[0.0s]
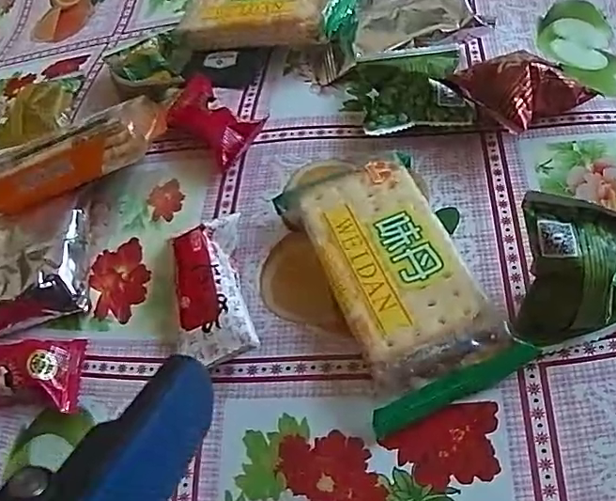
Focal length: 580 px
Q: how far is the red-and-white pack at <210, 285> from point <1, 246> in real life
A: I'd say 0.114 meters.
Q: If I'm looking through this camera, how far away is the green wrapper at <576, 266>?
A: Approximately 0.168 meters.
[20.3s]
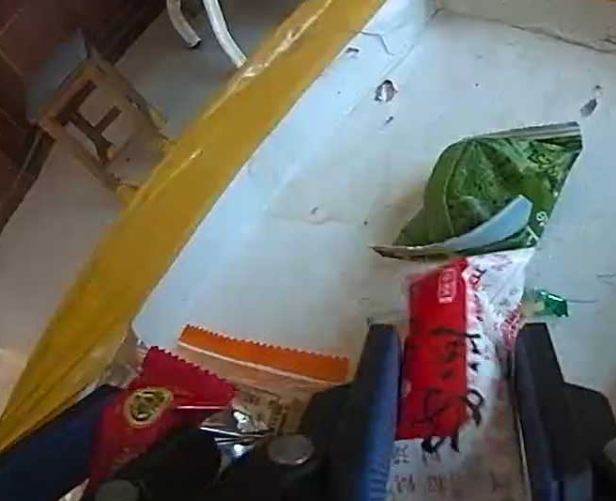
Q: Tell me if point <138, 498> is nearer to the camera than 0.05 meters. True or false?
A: False
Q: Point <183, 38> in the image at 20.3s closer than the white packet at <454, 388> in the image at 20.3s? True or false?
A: False
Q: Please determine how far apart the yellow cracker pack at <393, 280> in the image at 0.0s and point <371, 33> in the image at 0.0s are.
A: I'd say 0.156 meters.
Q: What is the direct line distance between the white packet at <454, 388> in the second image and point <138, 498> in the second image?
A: About 0.060 meters.
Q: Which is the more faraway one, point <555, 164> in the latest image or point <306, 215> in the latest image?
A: Point <306, 215> in the latest image.
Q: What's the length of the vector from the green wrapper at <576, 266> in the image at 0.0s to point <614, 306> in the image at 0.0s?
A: Just about 0.032 meters.
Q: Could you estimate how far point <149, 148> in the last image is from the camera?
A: Roughly 1.889 meters from the viewpoint.
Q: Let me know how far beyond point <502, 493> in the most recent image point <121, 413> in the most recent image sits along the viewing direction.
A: It's 0.045 meters deeper.
